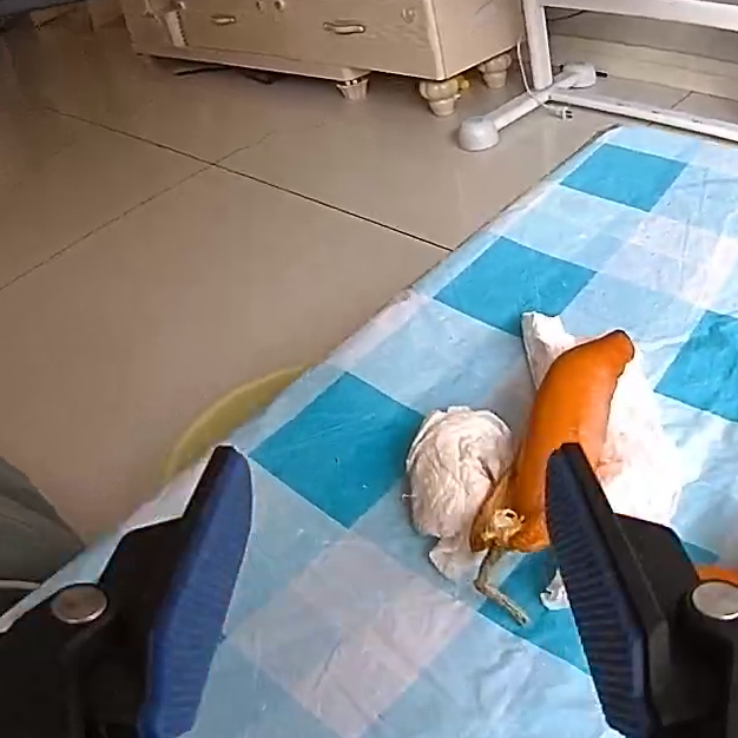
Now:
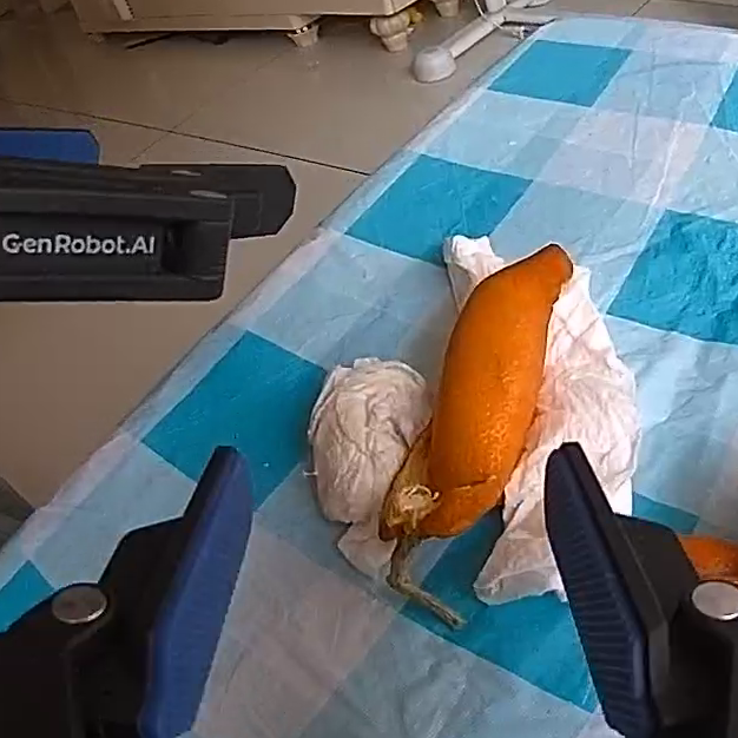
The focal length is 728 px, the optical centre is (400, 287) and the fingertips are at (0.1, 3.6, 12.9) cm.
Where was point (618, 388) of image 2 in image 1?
[662, 450]
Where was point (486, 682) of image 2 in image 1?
[547, 669]
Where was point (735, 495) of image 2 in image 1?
out of view
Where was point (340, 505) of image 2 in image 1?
[434, 522]
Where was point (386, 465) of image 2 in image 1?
[476, 493]
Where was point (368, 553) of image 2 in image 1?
[455, 562]
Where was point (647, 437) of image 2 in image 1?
[683, 491]
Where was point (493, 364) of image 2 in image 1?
[568, 421]
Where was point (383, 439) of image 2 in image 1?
[474, 472]
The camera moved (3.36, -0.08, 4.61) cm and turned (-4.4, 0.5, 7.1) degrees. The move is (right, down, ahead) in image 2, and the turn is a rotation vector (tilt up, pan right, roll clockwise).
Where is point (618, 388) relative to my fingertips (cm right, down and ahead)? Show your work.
Same point in image 1: (662, 450)
Lens distortion: too large to triangulate
Depth ≈ 18.0 cm
Right of the camera ≈ 5.6 cm
Down from the camera ≈ 2.6 cm
From the fingertips = (right, down, depth) − fingertips = (5.6, 2.6, 18.0) − (0.1, 3.6, 12.9) = (5.5, -1.0, 5.1) cm
Would closing now pinch that exact spot? no
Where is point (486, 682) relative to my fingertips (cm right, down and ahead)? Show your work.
Same point in image 1: (547, 669)
Lens distortion: too large to triangulate
Depth ≈ 14.9 cm
Right of the camera ≈ 2.0 cm
Down from the camera ≈ 9.1 cm
From the fingertips = (right, down, depth) − fingertips = (2.0, 9.1, 14.9) − (0.1, 3.6, 12.9) = (1.9, 5.5, 2.0) cm
Would closing now pinch that exact spot? no
